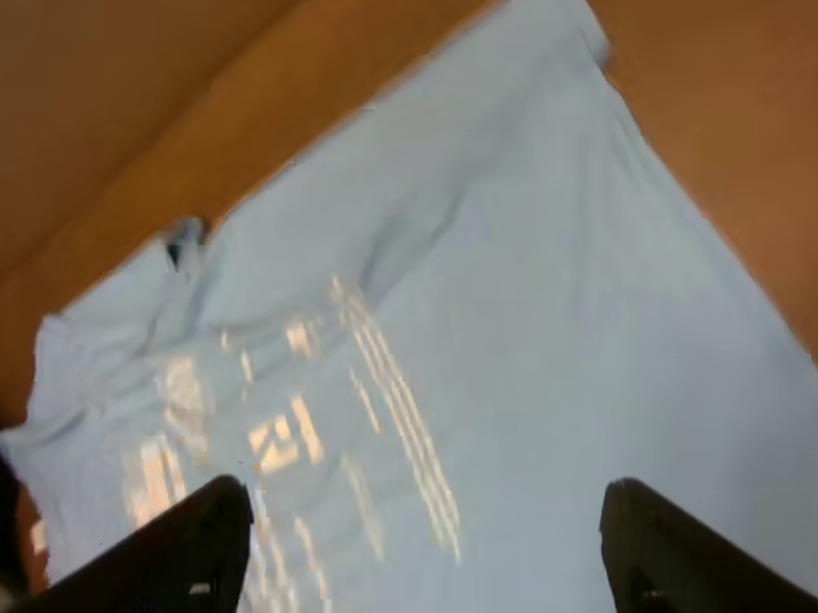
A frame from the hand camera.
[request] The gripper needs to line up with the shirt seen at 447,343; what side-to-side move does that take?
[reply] Roughly 1.5 centimeters to the right for the shirt seen at 447,343.
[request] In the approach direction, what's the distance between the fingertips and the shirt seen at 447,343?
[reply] The shirt seen at 447,343 is 30.2 centimeters ahead.
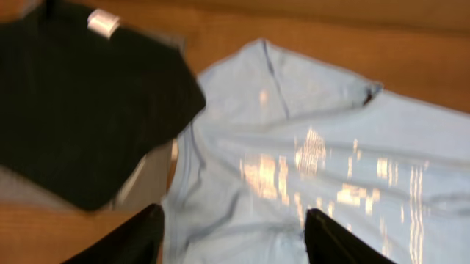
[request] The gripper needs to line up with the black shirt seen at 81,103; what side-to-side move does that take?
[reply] Roughly 16.5 centimeters to the left for the black shirt.
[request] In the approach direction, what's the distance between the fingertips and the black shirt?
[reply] The black shirt is 17.1 centimeters ahead.
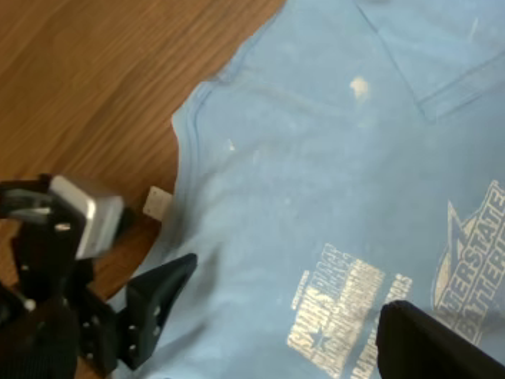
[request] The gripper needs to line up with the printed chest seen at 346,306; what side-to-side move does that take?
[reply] Roughly 9.4 centimeters to the right for the printed chest seen at 346,306.
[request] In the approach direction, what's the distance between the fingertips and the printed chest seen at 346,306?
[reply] The printed chest seen at 346,306 is 21.2 centimeters ahead.
